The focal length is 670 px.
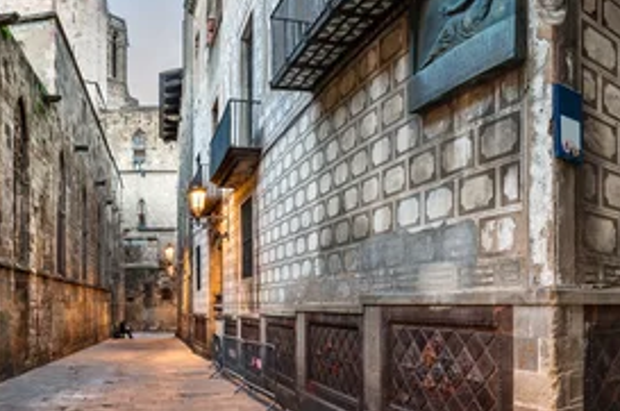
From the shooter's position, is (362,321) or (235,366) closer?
(362,321)

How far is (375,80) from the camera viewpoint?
5884 mm

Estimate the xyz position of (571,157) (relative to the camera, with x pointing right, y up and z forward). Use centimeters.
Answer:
(154, 29, 375)

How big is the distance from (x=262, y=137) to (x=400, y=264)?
556 cm

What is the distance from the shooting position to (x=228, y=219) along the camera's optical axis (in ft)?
44.6

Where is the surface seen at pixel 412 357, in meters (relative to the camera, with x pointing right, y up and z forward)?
(0.76, -1.13, 4.90)

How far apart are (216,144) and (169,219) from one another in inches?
1210

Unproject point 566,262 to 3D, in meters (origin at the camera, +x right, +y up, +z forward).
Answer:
(1.50, -0.33, 3.71)

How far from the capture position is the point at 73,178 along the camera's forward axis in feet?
67.6

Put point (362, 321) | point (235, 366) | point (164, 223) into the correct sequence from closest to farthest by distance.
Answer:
1. point (362, 321)
2. point (235, 366)
3. point (164, 223)

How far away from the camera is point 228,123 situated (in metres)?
11.3

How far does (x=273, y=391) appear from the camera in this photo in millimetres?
8805

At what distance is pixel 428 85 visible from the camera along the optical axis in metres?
4.79

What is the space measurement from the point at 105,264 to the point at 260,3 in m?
19.7

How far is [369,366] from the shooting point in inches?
220

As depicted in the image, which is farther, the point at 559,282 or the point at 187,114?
the point at 187,114

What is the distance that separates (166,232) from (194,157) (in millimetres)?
21792

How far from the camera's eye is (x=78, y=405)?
9.12 metres

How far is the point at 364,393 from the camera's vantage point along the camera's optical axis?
567cm

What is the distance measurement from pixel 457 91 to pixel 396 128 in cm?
97

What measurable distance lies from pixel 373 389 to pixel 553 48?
3.08 meters

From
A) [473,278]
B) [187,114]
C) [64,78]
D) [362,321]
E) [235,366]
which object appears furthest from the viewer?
[187,114]
